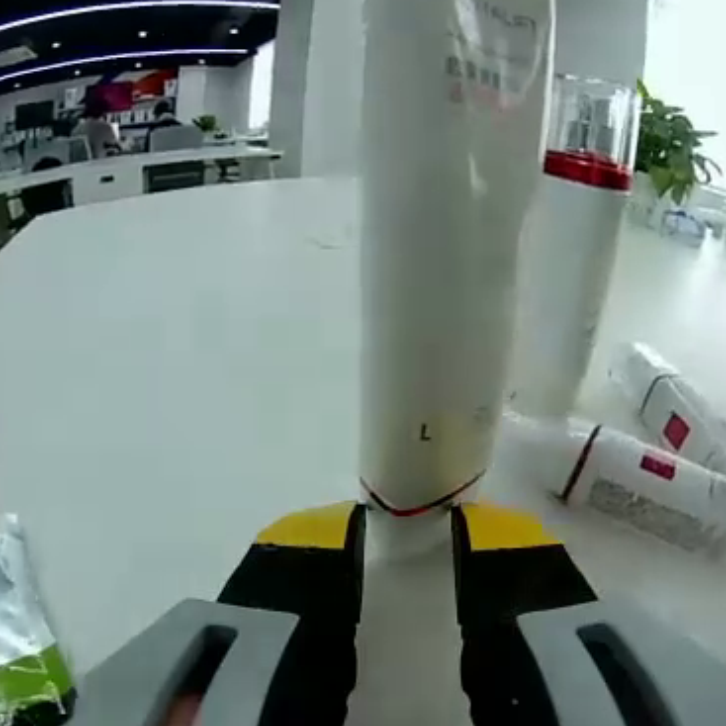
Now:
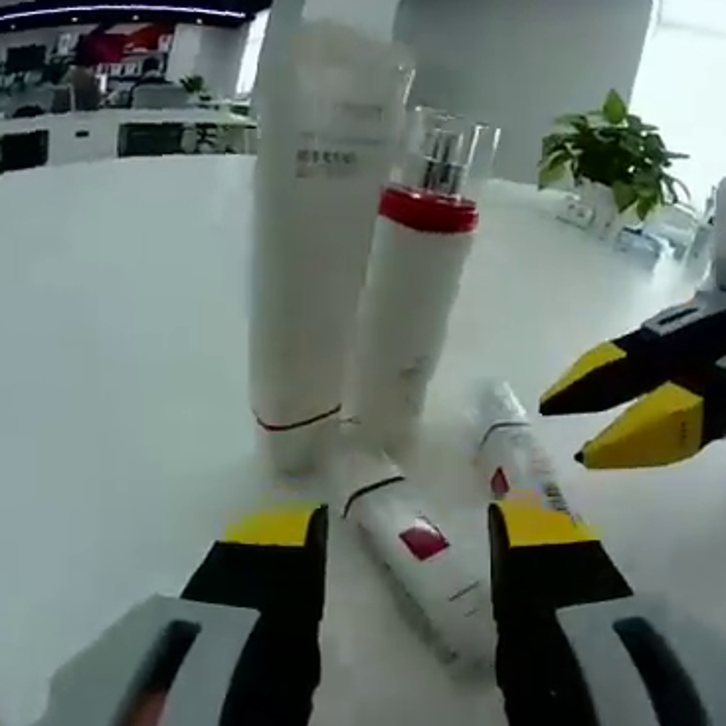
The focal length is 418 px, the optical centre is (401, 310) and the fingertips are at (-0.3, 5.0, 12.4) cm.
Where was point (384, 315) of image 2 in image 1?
[543, 274]
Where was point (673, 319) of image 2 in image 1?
out of view
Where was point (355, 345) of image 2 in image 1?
[522, 301]
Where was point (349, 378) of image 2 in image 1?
[517, 341]
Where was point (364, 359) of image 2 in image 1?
[529, 320]
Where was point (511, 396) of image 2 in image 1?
[650, 354]
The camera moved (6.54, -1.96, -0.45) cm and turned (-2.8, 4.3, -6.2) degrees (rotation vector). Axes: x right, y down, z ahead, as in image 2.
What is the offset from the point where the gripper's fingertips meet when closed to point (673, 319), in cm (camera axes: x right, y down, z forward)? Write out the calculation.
Same point in image 1: out of view, so can't triangulate
Depth by eye ≈ 18.1 cm
Right of the camera ≈ 13.9 cm
Down from the camera ≈ 0.5 cm
Offset = (right, down, depth) − fingertips = (13.9, 0.5, 18.1) − (-0.3, 5.0, 12.4) = (14.2, -4.5, 5.7) cm
Between the fingers? no
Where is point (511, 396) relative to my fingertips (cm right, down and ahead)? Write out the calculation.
Same point in image 1: (650, 354)
Lens distortion: too large to triangulate
Depth by eye ≈ 23.1 cm
Right of the camera ≈ 6.3 cm
Down from the camera ≈ 5.0 cm
Offset = (right, down, depth) − fingertips = (6.3, 5.0, 23.1) − (-0.3, 5.0, 12.4) = (6.6, 0.0, 10.7) cm
Between the fingers? no
